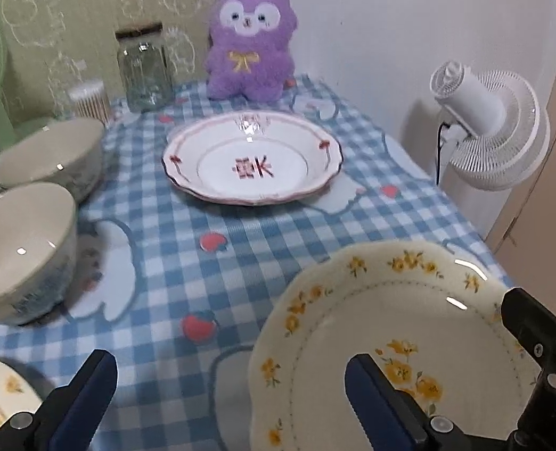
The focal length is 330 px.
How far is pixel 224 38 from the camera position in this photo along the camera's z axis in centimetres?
43.6

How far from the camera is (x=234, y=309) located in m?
0.22

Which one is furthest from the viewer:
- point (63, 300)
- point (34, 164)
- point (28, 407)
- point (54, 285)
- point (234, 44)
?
point (234, 44)

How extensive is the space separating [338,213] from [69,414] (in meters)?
0.27

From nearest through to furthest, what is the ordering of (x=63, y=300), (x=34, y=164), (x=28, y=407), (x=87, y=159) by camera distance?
1. (x=28, y=407)
2. (x=63, y=300)
3. (x=87, y=159)
4. (x=34, y=164)

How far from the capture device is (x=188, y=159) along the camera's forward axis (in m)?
0.33

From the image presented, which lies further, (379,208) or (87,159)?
(379,208)

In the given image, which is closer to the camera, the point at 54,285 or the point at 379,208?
the point at 54,285

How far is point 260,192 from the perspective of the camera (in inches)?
12.26

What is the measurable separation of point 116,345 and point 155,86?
0.39 metres

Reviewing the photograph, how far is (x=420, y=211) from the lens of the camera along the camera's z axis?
31.4 cm

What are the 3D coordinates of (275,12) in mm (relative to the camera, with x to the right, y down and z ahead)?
(8, -328, 426)

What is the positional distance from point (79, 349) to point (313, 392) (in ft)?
0.54

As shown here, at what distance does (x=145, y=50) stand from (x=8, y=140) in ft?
0.84

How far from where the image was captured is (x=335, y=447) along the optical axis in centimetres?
14.9

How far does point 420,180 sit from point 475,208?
0.97 m

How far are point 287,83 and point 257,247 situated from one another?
15.61 inches

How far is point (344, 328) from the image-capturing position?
204 mm

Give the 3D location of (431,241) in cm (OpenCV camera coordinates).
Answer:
(14.5, 1.1, 28.5)

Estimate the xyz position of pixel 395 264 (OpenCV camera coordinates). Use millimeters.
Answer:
(86, 26, 226)

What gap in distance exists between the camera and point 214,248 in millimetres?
263

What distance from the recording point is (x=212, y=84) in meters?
0.48
